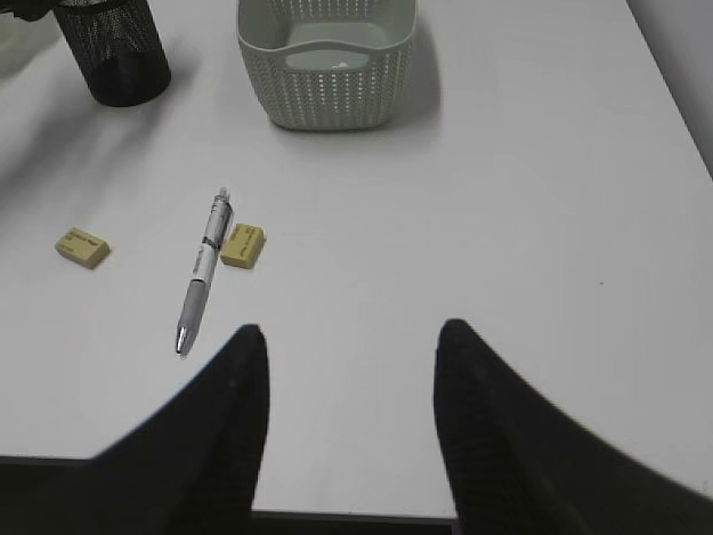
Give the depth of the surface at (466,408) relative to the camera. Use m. Around 0.097 metres.
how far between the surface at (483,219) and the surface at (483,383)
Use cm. My estimate is 35.2 centimetres.
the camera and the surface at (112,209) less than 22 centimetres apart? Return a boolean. false
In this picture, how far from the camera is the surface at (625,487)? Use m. Roughly 0.065 metres from the viewpoint.
